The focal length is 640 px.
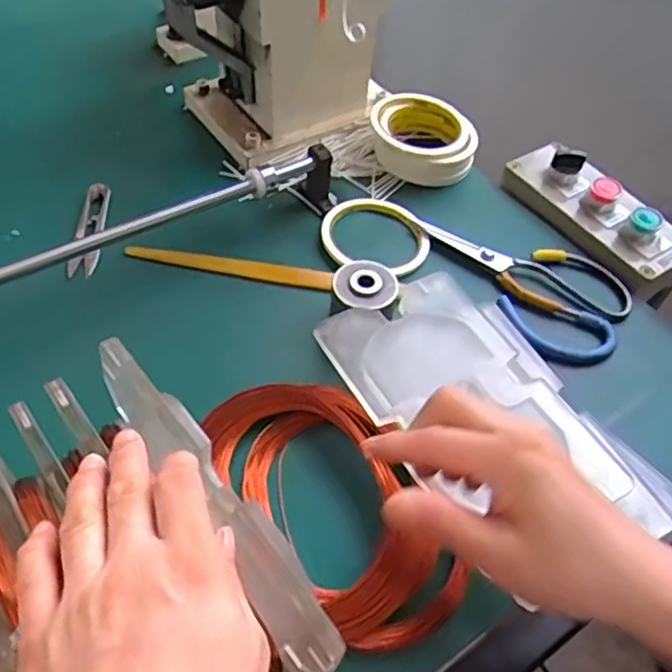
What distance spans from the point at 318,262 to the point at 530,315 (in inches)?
7.02

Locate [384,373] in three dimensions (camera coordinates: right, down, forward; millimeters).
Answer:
(32, 25, 423)

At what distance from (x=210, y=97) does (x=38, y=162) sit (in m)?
0.175

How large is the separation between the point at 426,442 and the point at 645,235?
38.3 cm

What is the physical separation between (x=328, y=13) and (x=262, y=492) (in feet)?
1.295

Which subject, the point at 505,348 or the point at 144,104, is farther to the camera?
the point at 144,104

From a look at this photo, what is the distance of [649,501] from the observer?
0.397 meters

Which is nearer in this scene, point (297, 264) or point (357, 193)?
point (297, 264)

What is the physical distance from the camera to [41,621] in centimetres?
22.3

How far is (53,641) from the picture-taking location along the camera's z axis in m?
0.214

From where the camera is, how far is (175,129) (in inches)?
24.96

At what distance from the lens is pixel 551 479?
260 mm

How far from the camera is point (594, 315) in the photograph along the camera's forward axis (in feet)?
1.721

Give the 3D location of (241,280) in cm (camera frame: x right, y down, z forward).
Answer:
(-7.6, -4.4, 51.6)

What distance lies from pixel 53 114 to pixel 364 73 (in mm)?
312

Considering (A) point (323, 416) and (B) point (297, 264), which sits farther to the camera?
(B) point (297, 264)

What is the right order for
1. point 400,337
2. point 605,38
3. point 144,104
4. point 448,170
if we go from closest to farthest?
point 400,337, point 448,170, point 144,104, point 605,38

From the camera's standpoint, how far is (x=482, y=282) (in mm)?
530

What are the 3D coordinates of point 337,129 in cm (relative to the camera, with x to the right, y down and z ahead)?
(0.1, -20.3, 63.0)

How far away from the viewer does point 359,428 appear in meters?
0.415

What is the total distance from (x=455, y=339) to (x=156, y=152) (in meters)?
0.352

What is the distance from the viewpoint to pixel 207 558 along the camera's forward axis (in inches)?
8.96

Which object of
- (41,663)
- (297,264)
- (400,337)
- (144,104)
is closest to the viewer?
(41,663)
